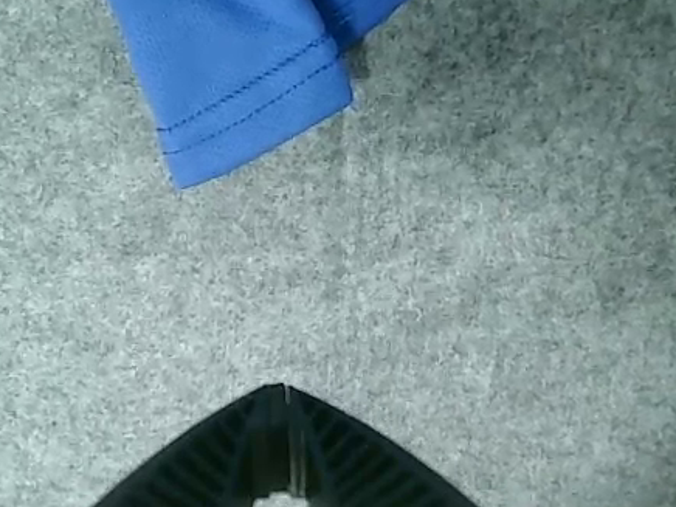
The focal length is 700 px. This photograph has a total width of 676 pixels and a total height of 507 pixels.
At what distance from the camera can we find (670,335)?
219mm

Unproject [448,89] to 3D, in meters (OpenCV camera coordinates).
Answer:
(0.031, -0.047, 0.202)

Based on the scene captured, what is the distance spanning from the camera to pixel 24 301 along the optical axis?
0.222 meters

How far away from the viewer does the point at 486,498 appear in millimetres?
233

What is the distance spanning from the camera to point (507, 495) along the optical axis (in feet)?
0.761

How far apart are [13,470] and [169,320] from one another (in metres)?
0.081

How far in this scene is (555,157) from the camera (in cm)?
20.7

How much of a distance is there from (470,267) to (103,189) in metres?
0.114

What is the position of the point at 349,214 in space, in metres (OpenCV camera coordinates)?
(0.004, -0.012, 0.212)

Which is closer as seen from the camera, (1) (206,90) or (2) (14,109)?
(1) (206,90)

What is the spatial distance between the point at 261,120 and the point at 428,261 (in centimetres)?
6.7

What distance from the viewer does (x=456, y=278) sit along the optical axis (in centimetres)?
21.5

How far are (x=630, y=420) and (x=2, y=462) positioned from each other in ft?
0.692

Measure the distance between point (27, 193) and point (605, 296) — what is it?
0.589 feet

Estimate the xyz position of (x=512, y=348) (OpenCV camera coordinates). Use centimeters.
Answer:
(5.5, 3.0, 22.1)

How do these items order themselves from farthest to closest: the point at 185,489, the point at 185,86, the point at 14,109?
the point at 14,109 → the point at 185,86 → the point at 185,489

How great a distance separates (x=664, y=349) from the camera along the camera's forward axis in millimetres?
220

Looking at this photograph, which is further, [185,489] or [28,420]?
[28,420]

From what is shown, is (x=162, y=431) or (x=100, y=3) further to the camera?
(x=162, y=431)

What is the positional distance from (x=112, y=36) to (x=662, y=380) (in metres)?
0.197

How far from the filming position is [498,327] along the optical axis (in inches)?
8.63

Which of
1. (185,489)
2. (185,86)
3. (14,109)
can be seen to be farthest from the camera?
(14,109)

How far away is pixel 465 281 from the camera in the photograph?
0.216 m
